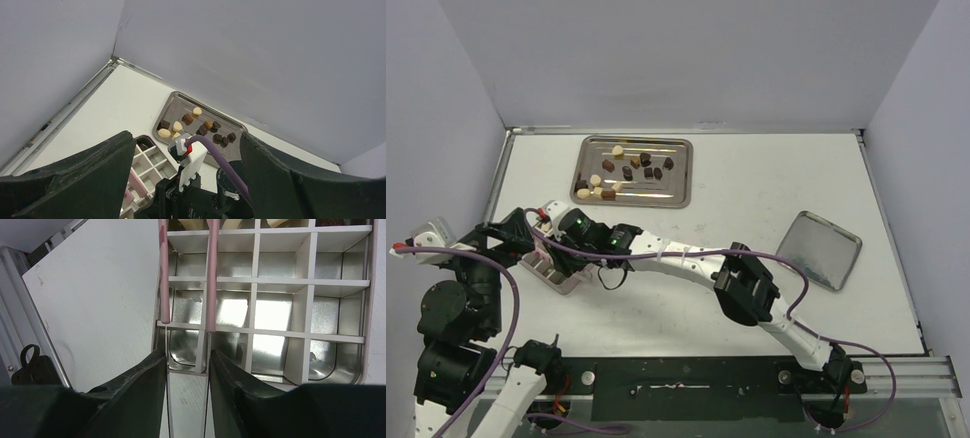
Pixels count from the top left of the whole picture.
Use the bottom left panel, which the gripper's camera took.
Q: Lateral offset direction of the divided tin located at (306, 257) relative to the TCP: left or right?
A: right
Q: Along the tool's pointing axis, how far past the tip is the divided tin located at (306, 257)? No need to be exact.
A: approximately 0.08 m
